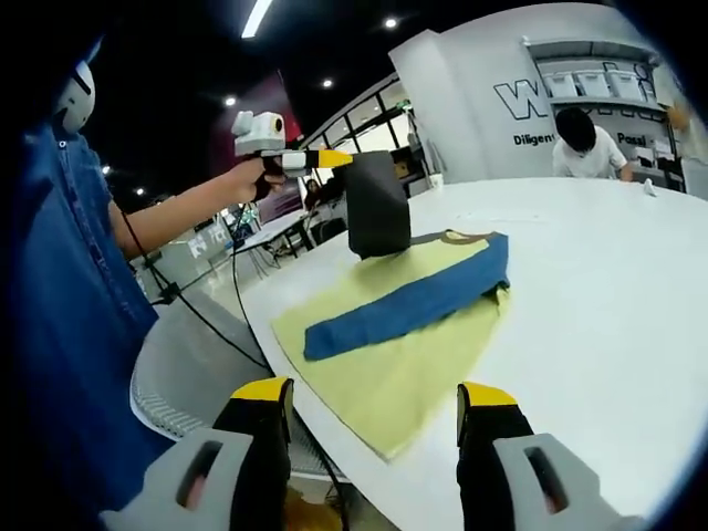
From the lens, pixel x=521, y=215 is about 47.5 cm away.
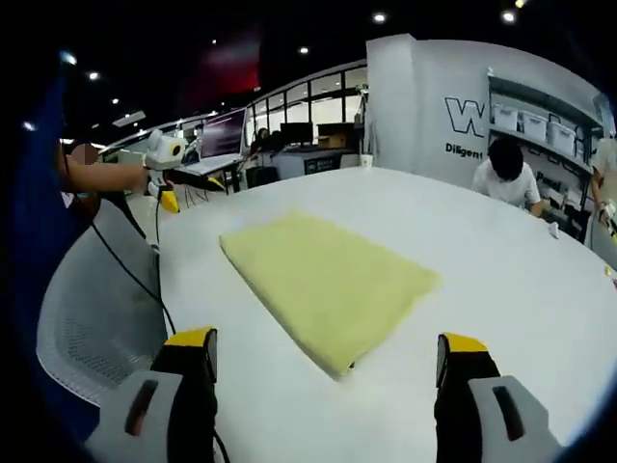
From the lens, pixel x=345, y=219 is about 31.2 cm away.
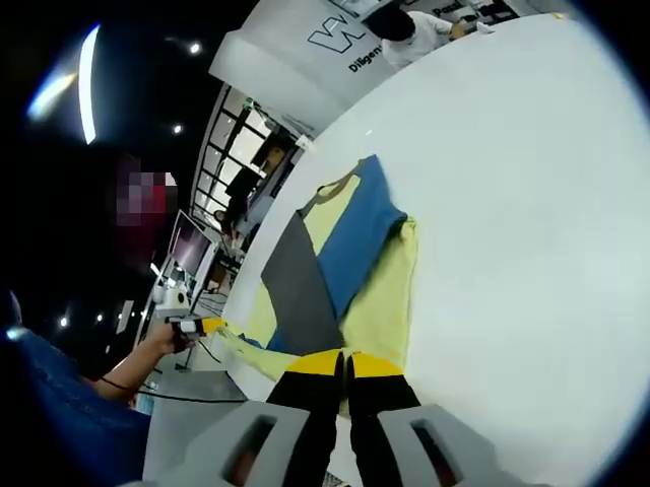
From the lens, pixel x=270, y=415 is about 5.1 cm away.
